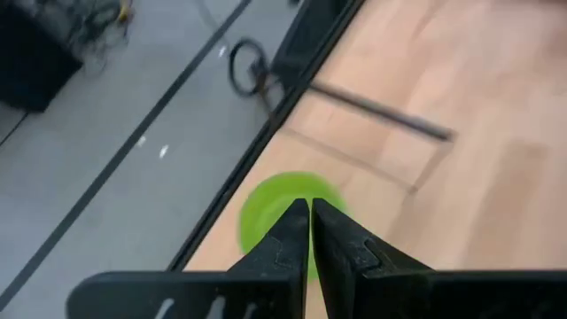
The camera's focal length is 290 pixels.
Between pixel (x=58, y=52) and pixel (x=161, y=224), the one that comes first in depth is pixel (x=161, y=224).
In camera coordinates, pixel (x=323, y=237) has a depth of 0.08 m.
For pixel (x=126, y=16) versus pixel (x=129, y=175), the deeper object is pixel (x=126, y=16).
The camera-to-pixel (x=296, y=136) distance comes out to 0.40 m.
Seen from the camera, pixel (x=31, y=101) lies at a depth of 1.76 m.
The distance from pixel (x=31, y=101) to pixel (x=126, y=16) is 0.88 m.
